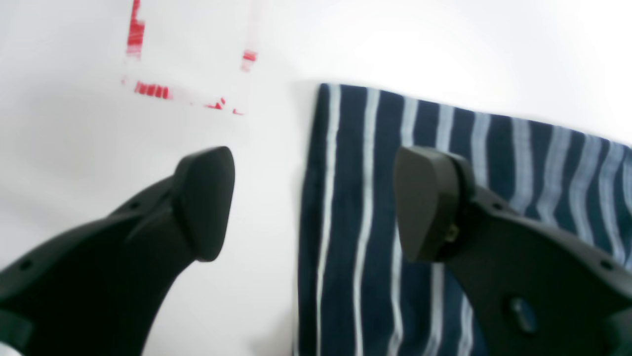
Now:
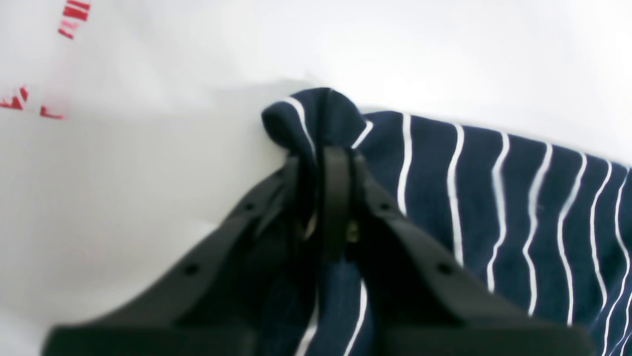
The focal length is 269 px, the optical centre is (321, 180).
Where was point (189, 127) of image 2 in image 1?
[307, 117]
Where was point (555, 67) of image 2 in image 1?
[561, 66]
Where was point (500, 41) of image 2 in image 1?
[514, 51]
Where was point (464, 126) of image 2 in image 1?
[491, 115]
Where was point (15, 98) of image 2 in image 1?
[217, 103]
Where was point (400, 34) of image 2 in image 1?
[438, 53]
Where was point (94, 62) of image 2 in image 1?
[258, 83]
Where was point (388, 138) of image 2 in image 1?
[431, 121]
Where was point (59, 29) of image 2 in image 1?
[240, 66]
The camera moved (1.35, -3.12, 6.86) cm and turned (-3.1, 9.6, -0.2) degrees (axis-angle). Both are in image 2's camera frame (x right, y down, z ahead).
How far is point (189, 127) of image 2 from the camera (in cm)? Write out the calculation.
In image 1: (307, 117)
Lens distortion: small
Corrected for the turn = (307, 117) rotated by (3.1, -9.6, 0.2) degrees = (261, 100)
Parallax in x = 261 - 189 = 72 px
Pixels from centre = 261 - 321 = -60 px
Depth = (focal length × move right - pixels from centre × move ahead) / parallax = (269 × 1.35 - (-60) × 6.86) / 72 = (363.15 - (-411.6)) / 72 = 774.75 / 72 = 10.8 cm
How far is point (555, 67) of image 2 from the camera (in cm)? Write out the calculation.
In image 1: (561, 66)
Lens distortion: small
Corrected for the turn = (561, 66) rotated by (3.1, -9.6, 0.2) degrees = (495, 64)
Parallax in x = 495 - 555 = -60 px
Pixels from centre = 495 - 321 = 174 px
Depth = (focal length × move right - pixels from centre × move ahead) / parallax = (269 × 1.35 - 174 × 6.86) / (-60) = (363.15 - 1193.64) / (-60) = -830.49 / (-60) = 13.8 cm
